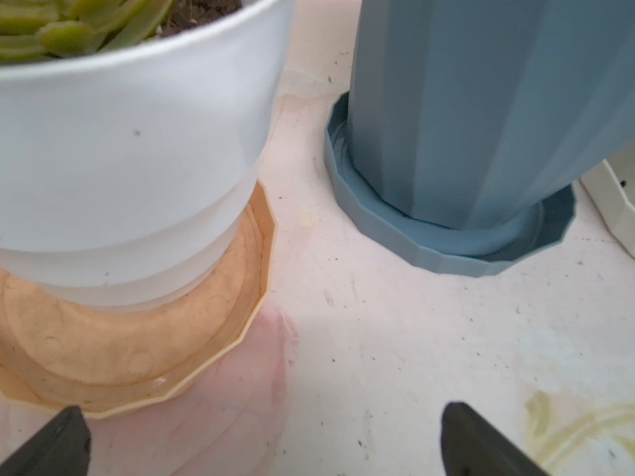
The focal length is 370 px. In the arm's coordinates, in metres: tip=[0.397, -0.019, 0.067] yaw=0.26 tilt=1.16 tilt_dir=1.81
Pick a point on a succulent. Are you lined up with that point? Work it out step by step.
Succulent: pixel (66, 3)
Going straight down, the gripper lands at: (259, 458)
Offset right in the picture ≈ -0.055 m
Offset up in the picture ≈ 0.081 m
Picture right, in the arm's axes = (cos(yaw), sin(yaw)) = (cos(0.26), sin(0.26)) = (0.966, 0.257)
Picture up, in the arm's axes = (-sin(yaw), cos(yaw)) = (-0.257, 0.966)
Move = offset right · picture right + offset up · picture up = -0.055 · (0.966, 0.257) + 0.081 · (-0.257, 0.966) = (-0.074, 0.064) m
New position = tip + move = (0.397, -0.019) + (-0.074, 0.064) = (0.323, 0.045) m
Length of the move = √((-0.074)² + 0.064²) = 0.098 m
Lined up (within 0.02 m)? 0.098 ≥ 0.02, so no
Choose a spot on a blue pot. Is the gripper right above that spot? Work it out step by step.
Blue pot: pixel (528, 46)
Going straight down, the gripper lands at: (259, 458)
Offset right in the picture ≈ 0.074 m
Offset up in the picture ≈ 0.082 m
Picture right, in the arm's axes = (cos(yaw), sin(yaw)) = (cos(0.26), sin(0.26)) = (0.966, 0.257)
Picture up, in the arm's axes = (-sin(yaw), cos(yaw)) = (-0.257, 0.966)
Move = offset right · picture right + offset up · picture up = 0.074 · (0.966, 0.257) + 0.082 · (-0.257, 0.966) = (0.050, 0.098) m
New position = tip + move = (0.397, -0.019) + (0.050, 0.098) = (0.447, 0.079) m
Length of the move = √(0.050² + 0.098²) = 0.110 m
Lined up (within 0.02 m)? 0.110 ≥ 0.02, so no
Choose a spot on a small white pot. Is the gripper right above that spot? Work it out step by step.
Small white pot: pixel (88, 165)
Going straight down, the gripper lands at: (259, 458)
Offset right in the picture ≈ -0.036 m
Offset up in the picture ≈ 0.030 m
Picture right, in the arm's axes = (cos(yaw), sin(yaw)) = (cos(0.26), sin(0.26)) = (0.966, 0.257)
Picture up, in the arm's axes = (-sin(yaw), cos(yaw)) = (-0.257, 0.966)
Move = offset right · picture right + offset up · picture up = -0.036 · (0.966, 0.257) + 0.030 · (-0.257, 0.966) = (-0.042, 0.020) m
New position = tip + move = (0.397, -0.019) + (-0.042, 0.020) = (0.355, 0.001) m
Length of the move = √((-0.042)² + 0.020²) = 0.047 m
Lined up (within 0.02 m)? 0.047 ≥ 0.02, so no
